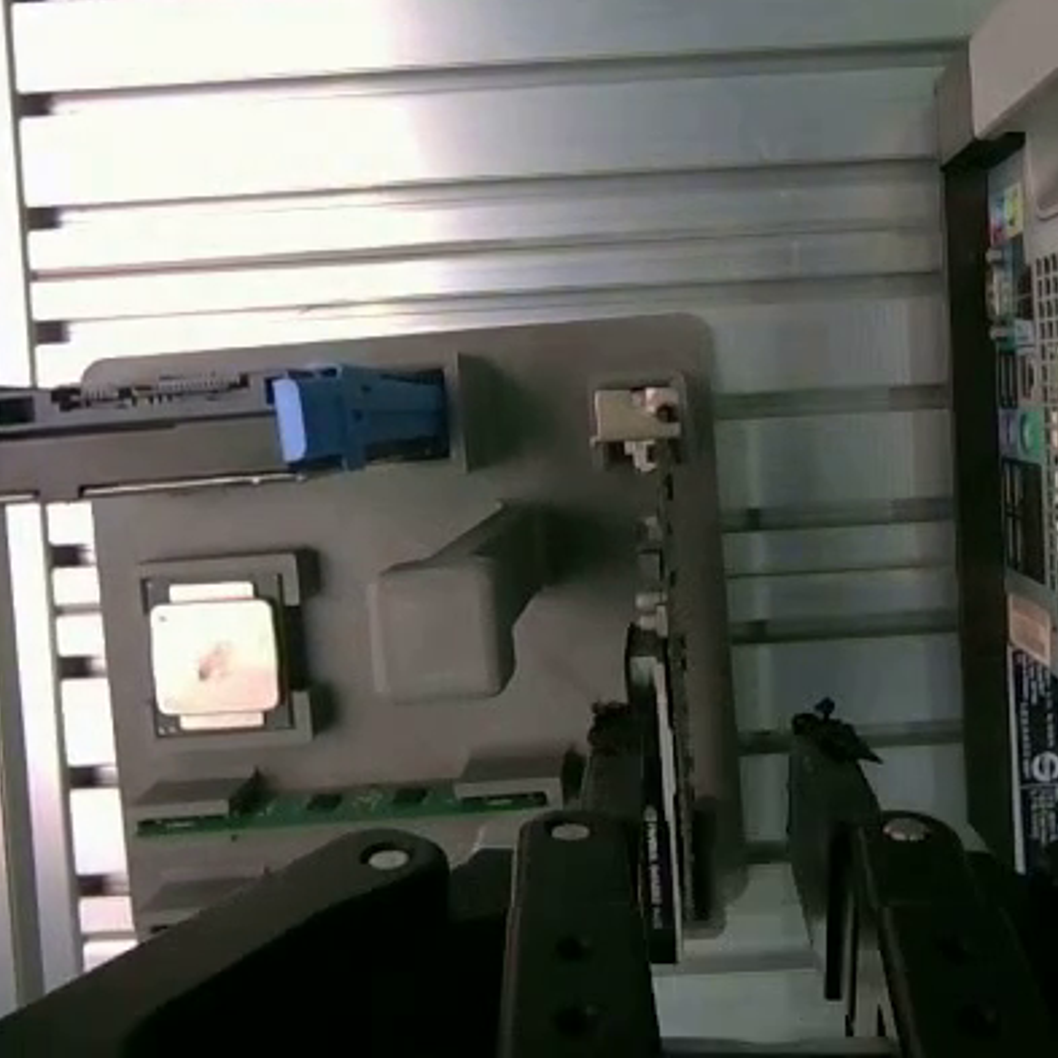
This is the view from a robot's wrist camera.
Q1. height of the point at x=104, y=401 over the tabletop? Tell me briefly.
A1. Its height is 15.2 cm.

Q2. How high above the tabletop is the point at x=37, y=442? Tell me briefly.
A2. Its height is 15.5 cm.

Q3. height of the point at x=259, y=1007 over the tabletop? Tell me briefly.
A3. It's 28.9 cm up.

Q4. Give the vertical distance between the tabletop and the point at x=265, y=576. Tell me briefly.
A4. It's 1.7 cm up.

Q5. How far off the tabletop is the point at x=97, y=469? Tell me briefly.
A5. It's 15.6 cm up.

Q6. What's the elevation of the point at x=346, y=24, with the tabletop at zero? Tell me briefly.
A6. It's 0.0 cm up.

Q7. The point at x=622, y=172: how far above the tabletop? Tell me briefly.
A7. Its height is 0.0 cm.

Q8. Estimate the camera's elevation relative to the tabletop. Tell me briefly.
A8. It's 37.1 cm up.

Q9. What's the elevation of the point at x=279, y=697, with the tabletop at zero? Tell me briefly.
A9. Its height is 2.1 cm.

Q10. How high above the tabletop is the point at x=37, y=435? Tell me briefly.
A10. It's 15.5 cm up.

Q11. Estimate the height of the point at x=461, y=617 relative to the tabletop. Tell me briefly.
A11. Its height is 14.4 cm.

